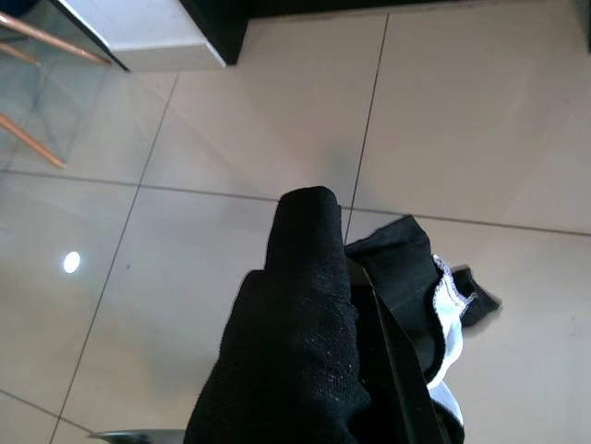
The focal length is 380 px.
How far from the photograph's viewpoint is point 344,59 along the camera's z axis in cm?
90.4

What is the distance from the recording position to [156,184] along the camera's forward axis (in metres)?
0.993

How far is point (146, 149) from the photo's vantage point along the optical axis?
1043mm

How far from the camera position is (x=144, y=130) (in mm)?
1066

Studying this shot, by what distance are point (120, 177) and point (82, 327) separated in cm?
40.5

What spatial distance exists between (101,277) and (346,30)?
0.878 meters

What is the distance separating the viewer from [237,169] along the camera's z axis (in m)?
0.917

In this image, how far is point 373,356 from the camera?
0.239ft

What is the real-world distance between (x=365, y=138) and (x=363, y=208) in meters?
0.163

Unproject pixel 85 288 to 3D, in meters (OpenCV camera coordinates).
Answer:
(-0.544, 0.185, 0.978)

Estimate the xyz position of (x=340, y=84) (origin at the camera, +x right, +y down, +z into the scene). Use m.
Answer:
(0.108, -0.312, 0.889)

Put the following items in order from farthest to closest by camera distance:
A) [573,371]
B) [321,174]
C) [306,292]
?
[321,174] → [573,371] → [306,292]

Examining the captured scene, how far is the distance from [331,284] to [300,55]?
97.2 centimetres

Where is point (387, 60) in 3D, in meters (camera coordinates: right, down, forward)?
(0.214, -0.361, 0.868)

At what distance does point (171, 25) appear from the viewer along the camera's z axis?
92.4cm

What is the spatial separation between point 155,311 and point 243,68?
65.5 cm

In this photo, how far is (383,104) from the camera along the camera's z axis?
838 mm

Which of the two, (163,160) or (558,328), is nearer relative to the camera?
(558,328)

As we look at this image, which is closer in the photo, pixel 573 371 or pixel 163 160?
pixel 573 371

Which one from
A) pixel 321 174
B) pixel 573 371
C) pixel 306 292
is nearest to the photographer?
pixel 306 292

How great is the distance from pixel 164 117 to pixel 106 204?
0.946 feet

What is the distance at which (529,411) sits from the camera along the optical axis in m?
0.579

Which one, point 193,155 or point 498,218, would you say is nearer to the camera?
point 498,218
